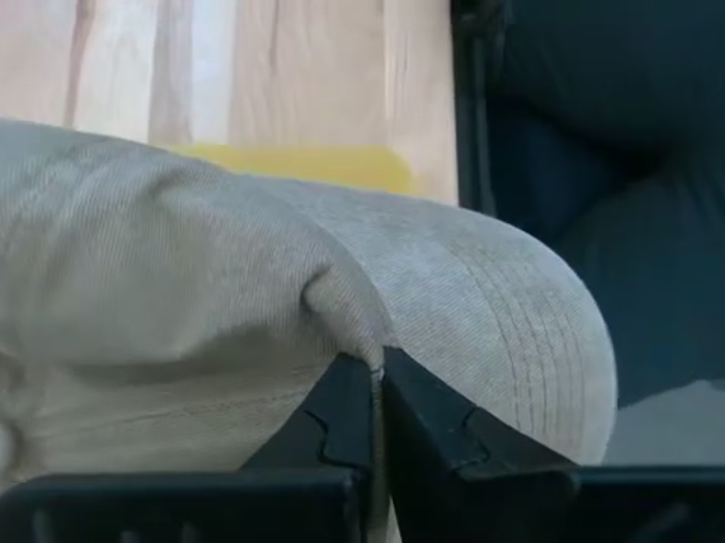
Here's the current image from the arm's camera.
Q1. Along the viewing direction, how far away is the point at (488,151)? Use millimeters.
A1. Estimated at 336 millimeters.

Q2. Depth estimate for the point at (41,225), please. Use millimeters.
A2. Its depth is about 120 millimeters.

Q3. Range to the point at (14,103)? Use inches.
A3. Roughly 10.4 inches.

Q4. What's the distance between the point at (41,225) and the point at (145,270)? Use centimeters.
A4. Close to 3.0 centimeters.

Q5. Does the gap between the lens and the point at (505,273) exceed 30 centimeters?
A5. no

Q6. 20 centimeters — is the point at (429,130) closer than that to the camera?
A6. no

